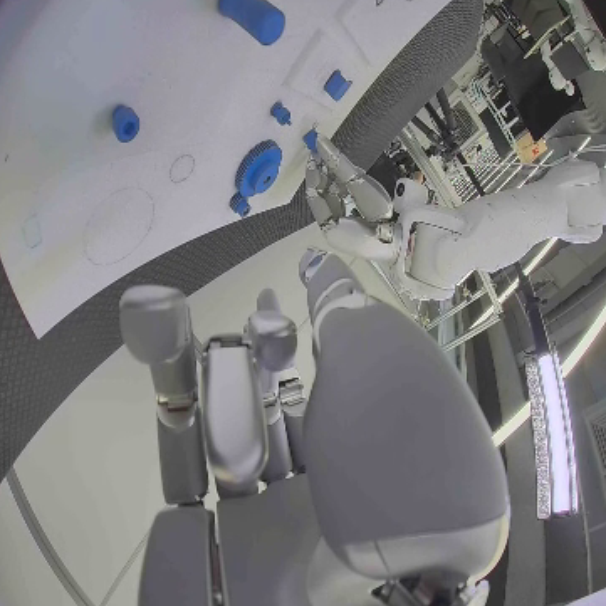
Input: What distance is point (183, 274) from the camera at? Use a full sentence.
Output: Point (183, 274) appears at a camera distance of 0.297 metres.
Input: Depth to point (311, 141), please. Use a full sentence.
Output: From the viewpoint of this photo, point (311, 141) is 0.277 metres away.
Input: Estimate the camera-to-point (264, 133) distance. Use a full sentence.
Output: The depth of point (264, 133) is 0.218 metres.
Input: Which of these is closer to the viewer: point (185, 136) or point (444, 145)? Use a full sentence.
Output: Point (185, 136) and point (444, 145) differ in depth, and the closer of them is point (185, 136).
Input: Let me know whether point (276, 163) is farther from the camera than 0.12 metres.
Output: Yes.
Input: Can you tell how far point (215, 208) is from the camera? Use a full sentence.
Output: In camera coordinates, point (215, 208) has a depth of 0.251 metres.
